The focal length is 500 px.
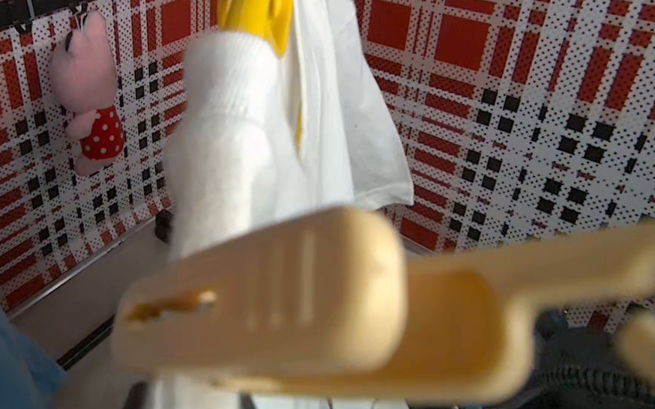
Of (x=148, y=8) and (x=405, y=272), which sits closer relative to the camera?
(x=405, y=272)

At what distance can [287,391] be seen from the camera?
2.60 inches

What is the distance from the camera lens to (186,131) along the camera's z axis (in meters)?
0.081

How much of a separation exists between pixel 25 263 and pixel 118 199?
194 mm

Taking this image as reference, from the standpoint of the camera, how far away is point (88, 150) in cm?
64.9

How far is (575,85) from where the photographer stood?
77.7 cm

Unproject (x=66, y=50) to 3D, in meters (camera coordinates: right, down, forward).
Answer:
(-0.321, -0.177, 0.558)

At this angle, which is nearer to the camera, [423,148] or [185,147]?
[185,147]

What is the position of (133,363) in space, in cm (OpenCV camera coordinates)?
(-2.8, 2.1, 7.1)

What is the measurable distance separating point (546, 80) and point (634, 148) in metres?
0.127

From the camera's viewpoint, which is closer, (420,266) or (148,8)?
(420,266)

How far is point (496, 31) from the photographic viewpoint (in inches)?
31.04

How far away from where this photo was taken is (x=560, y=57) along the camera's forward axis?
0.767 metres

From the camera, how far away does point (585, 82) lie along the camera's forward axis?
0.771m

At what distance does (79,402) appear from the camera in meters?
0.655

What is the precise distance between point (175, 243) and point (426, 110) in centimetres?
86.8

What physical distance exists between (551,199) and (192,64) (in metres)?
0.859

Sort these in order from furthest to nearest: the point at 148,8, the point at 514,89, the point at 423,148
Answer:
the point at 423,148 > the point at 514,89 > the point at 148,8

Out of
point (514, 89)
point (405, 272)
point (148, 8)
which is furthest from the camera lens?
point (514, 89)

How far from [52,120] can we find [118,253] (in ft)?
0.878

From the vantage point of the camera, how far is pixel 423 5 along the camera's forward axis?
0.819m

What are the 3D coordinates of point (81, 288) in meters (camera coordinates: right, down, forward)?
(-0.399, 0.133, 0.781)

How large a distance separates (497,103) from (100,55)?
588mm
